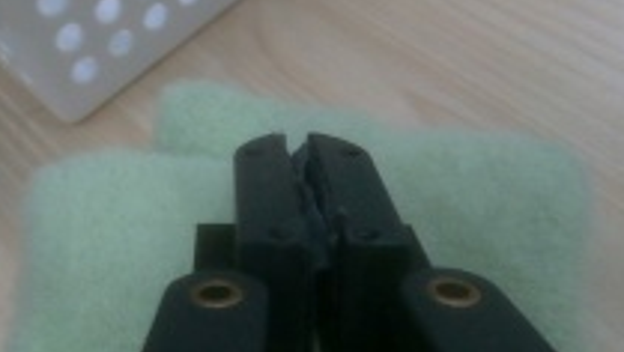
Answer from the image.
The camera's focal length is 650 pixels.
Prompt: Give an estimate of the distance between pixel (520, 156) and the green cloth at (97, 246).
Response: 0.122 meters.

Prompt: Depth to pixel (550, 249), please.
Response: 0.182 meters.

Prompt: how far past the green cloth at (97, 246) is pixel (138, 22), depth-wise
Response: 0.029 meters.

